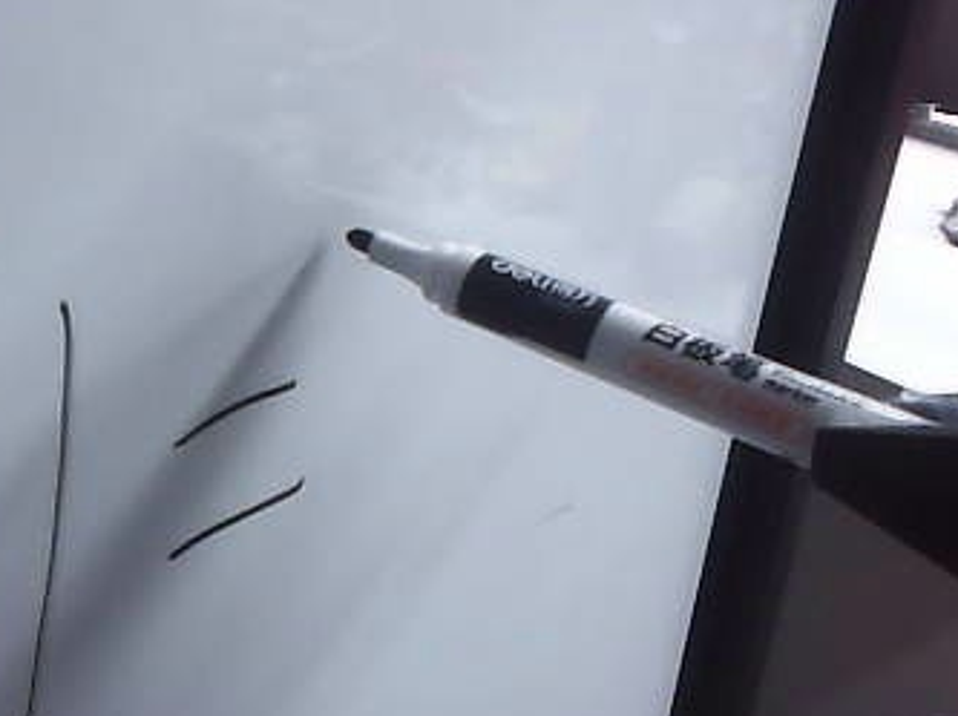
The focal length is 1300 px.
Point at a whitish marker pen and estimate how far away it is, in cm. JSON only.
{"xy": [766, 404], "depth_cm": 22.9}
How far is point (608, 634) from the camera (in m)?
0.444
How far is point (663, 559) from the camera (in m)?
0.454
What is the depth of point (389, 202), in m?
0.288
